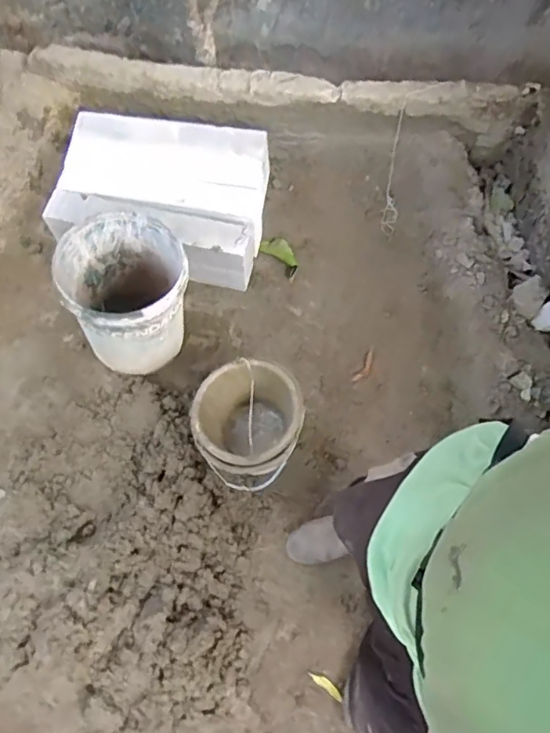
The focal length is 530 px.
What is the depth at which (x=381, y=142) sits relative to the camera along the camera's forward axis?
1643 mm

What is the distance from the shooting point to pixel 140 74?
58.95 inches

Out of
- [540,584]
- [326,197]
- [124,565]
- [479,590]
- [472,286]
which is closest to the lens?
[540,584]

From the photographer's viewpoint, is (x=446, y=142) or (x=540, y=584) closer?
(x=540, y=584)

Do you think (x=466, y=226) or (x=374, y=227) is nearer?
(x=466, y=226)

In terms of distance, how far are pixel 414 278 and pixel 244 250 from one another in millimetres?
574

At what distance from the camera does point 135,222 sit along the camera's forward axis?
1.268m

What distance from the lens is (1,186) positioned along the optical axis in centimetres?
154.5

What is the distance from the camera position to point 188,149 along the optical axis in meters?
1.468

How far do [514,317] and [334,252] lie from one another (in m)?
0.573

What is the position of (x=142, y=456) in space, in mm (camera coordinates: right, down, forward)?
(-335, 230, 1347)

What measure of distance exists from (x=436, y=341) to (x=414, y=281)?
0.311 meters

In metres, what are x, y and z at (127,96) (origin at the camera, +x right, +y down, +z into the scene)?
(-0.435, -0.794, 1.562)

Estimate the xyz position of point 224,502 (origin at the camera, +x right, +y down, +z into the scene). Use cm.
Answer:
(-12.5, 33.6, 131.1)

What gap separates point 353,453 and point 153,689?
724 millimetres

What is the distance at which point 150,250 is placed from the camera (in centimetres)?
135.3

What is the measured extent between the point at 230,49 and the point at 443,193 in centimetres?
97.3

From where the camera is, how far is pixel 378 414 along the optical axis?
1.464m

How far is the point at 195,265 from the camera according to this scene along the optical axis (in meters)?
1.487

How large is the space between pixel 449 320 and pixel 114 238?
886 millimetres

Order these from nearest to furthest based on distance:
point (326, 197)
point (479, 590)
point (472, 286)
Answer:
point (479, 590) → point (472, 286) → point (326, 197)

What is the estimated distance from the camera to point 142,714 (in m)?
1.084

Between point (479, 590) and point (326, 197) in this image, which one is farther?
point (326, 197)
